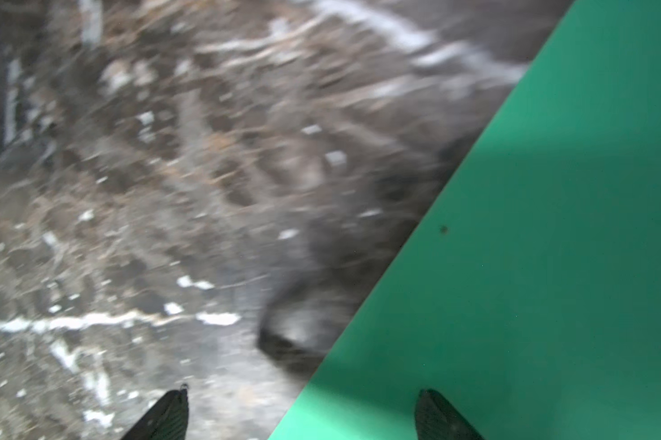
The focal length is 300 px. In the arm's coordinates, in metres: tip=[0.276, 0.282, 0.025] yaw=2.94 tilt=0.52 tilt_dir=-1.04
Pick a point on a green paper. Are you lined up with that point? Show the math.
Green paper: at (555, 312)
Going straight down, the gripper lands at: (314, 376)
Offset right in the image ~ 0.070 m
Offset up in the image ~ 0.031 m
Image right, in the arm's axes = (cos(yaw), sin(yaw)) = (cos(2.94), sin(2.94)) = (-0.980, 0.200)
Image up, in the arm's axes = (-sin(yaw), cos(yaw)) = (-0.200, -0.980)
Move = offset right * image right + offset up * image up = 0.070 * (-0.980, 0.200) + 0.031 * (-0.200, -0.980) = (-0.075, -0.016) m
Goal = tip + move = (0.276, 0.282) + (-0.075, -0.016) = (0.201, 0.266) m
Distance to move = sqrt((-0.075)**2 + (-0.016)**2) = 0.077 m
Lined up (within 0.02 m)? 0.077 >= 0.02, so no
